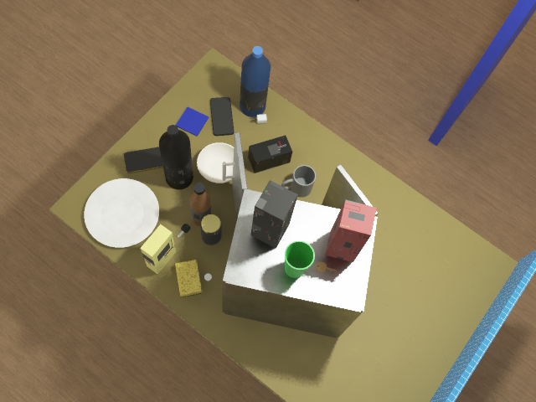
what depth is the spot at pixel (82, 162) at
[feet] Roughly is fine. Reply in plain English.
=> 9 feet or so.
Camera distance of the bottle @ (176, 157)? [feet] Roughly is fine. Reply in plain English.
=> Close to 6 feet.
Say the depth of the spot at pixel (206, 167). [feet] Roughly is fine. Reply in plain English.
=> That's 7 feet.
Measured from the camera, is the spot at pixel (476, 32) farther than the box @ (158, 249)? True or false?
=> true
